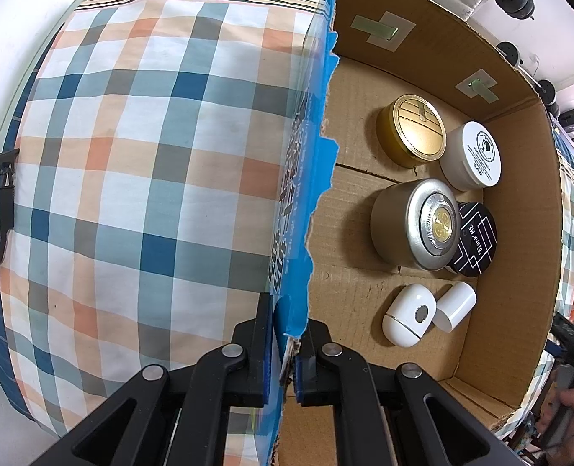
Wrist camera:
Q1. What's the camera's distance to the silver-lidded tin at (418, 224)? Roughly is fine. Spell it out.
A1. One hundred sixty-five millimetres.

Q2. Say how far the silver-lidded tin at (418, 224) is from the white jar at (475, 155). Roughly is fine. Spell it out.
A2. One hundred sixteen millimetres.

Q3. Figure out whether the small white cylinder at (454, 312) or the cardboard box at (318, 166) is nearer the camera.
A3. The cardboard box.

